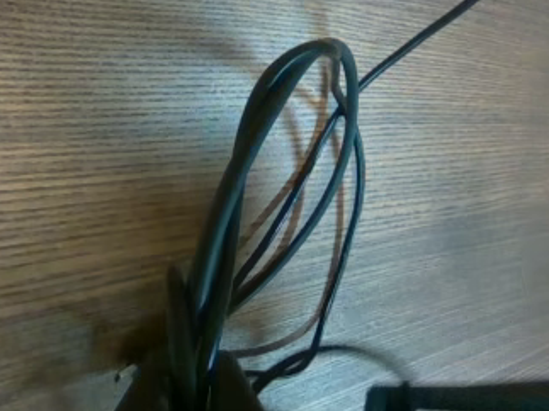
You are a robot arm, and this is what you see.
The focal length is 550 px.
Depth estimate for pixel (198,46), please. Use centimeters.
Looks like 17.9 centimeters.

Depth estimate for pixel (215,401), please. Use centimeters.
Somewhere near 7.3 centimeters.

how far between pixel (198,46) and pixel (519,398)
Use centimeters.
Close to 17.6 centimeters.

What distance is pixel (199,22) from the camera at (centimeters)?
Roughly 17.7 centimeters from the viewpoint.

